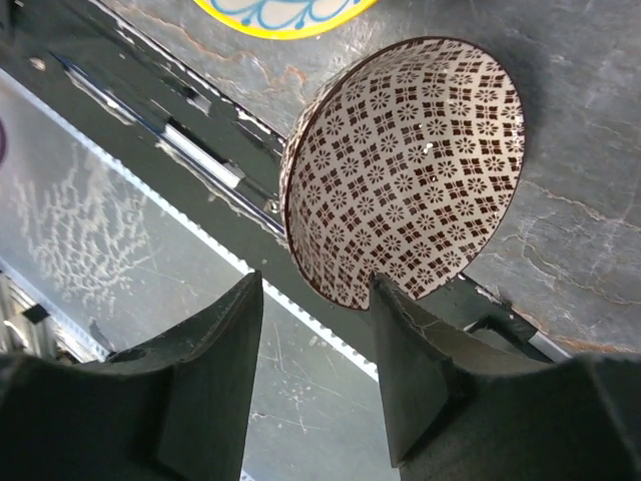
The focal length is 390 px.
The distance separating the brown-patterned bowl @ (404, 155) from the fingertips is 84 millimetres.
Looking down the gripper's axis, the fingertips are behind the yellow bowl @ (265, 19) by 69 millimetres.
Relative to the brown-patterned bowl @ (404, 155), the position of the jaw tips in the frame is lower.
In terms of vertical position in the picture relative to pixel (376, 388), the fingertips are further up.
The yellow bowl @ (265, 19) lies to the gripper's left.
